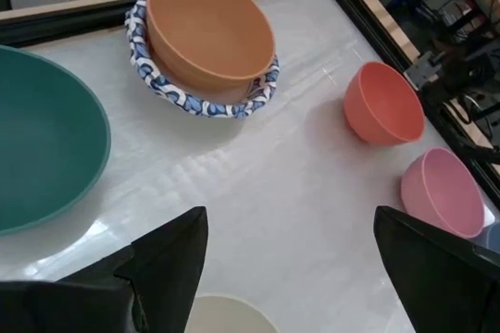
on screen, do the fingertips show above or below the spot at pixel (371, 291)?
above
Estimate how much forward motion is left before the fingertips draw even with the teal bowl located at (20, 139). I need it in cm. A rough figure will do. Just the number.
17
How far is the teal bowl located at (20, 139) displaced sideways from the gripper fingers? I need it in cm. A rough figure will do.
left 23
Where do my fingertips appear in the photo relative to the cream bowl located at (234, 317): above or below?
above
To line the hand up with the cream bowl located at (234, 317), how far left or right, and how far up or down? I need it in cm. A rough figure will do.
left 4 and down 16
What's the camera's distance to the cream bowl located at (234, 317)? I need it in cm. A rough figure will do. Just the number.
27
